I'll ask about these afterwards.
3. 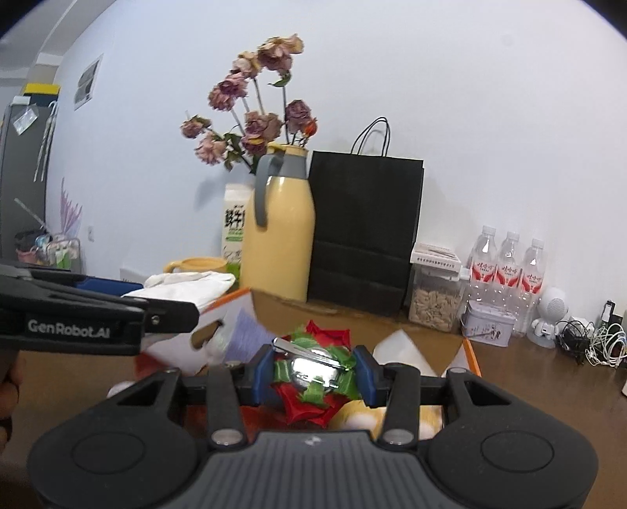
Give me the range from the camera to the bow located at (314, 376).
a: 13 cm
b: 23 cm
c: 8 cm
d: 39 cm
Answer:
a
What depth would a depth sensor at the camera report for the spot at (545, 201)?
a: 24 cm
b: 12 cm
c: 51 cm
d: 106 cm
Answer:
c
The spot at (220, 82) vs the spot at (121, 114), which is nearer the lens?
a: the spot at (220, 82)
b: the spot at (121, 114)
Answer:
a
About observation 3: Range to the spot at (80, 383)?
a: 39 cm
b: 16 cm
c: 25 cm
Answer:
c
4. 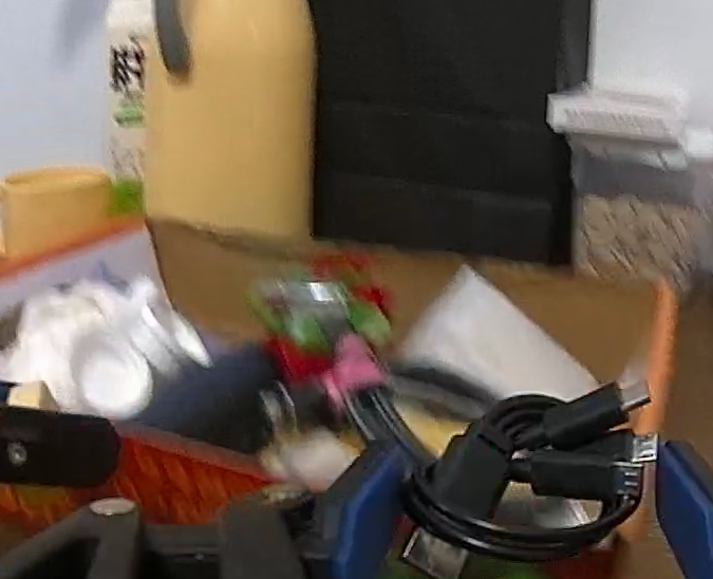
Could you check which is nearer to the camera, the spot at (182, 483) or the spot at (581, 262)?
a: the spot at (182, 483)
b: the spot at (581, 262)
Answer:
a
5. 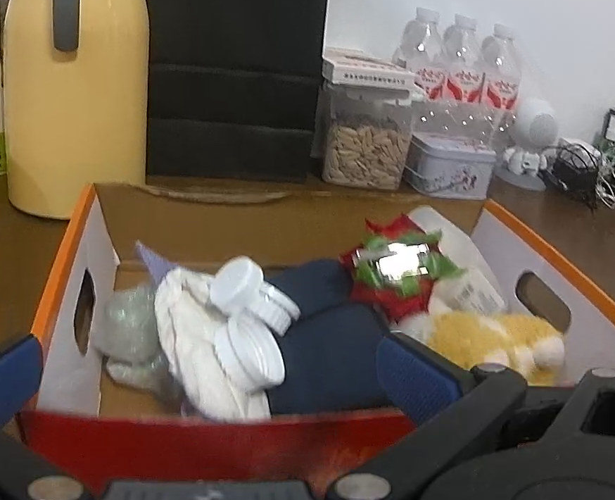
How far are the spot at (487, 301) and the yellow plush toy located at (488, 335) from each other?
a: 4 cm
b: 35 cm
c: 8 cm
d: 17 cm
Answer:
c
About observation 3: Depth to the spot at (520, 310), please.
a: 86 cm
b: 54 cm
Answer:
b
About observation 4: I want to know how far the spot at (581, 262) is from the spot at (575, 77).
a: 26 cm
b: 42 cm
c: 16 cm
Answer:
c
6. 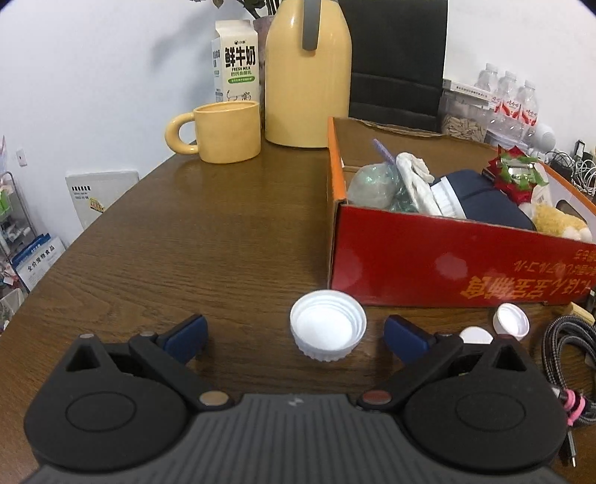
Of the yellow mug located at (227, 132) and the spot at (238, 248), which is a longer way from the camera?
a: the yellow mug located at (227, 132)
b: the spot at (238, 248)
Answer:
a
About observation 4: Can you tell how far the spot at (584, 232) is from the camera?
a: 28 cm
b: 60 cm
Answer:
b
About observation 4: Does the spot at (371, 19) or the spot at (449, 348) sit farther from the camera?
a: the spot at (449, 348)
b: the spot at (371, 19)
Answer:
b
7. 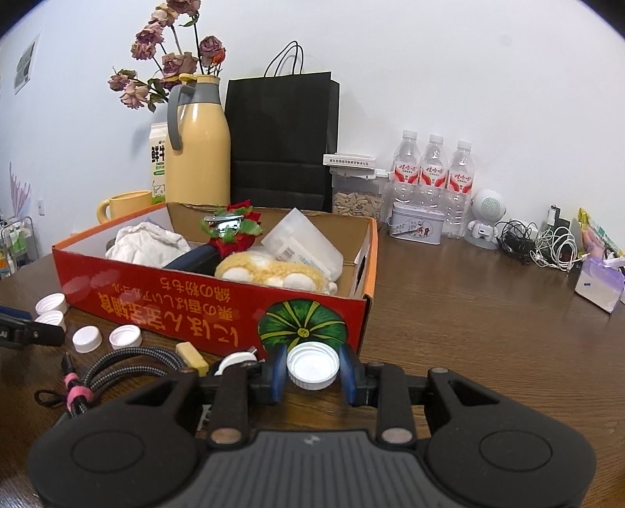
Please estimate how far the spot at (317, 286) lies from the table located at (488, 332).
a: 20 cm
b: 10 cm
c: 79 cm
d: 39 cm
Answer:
a
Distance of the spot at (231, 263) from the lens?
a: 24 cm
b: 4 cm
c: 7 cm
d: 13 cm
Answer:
a
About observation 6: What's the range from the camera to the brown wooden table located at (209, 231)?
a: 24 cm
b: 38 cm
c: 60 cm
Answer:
a
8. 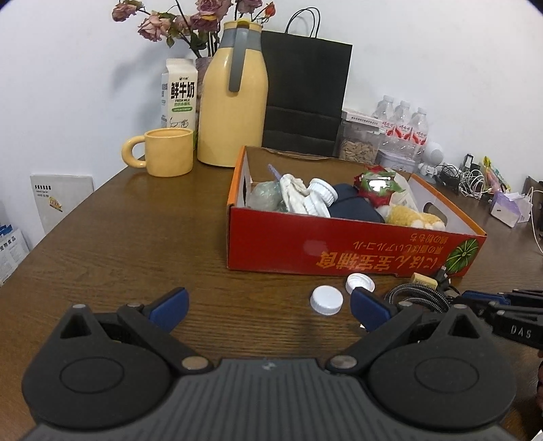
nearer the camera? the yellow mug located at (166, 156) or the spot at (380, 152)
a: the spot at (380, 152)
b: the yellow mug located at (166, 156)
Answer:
b
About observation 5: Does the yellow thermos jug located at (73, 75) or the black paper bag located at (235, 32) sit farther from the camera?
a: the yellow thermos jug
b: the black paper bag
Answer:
b
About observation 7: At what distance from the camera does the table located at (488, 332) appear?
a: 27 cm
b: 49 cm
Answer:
a
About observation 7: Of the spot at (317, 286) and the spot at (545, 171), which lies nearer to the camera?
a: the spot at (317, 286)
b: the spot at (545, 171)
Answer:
a
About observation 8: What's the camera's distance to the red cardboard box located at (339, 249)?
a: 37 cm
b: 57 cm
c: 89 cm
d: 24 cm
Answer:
d
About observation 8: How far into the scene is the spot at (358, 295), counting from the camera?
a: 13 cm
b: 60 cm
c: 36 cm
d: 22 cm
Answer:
a
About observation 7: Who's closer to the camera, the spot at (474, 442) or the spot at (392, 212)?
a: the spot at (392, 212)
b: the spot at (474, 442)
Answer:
b
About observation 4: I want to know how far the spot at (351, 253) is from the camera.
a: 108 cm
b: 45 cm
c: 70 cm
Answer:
b
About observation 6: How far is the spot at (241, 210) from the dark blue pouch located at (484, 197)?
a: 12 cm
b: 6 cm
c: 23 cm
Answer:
c
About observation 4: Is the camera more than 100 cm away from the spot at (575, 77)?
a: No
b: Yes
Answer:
a
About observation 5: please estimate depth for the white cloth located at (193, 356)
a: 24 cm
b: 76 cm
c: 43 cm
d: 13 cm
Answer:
a
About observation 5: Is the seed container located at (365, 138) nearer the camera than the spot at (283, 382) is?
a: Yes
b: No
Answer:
b
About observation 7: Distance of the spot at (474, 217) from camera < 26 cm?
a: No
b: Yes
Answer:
a
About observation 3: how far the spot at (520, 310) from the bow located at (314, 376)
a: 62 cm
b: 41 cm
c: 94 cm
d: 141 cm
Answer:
a
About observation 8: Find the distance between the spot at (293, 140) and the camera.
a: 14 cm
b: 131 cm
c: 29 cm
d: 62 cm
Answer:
d
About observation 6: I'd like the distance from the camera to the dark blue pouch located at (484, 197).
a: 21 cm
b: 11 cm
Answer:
a
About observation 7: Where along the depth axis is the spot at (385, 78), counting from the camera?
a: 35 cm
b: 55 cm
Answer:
b
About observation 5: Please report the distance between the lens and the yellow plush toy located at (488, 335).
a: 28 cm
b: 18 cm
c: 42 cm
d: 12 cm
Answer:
a
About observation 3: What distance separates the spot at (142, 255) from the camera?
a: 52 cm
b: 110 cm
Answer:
b
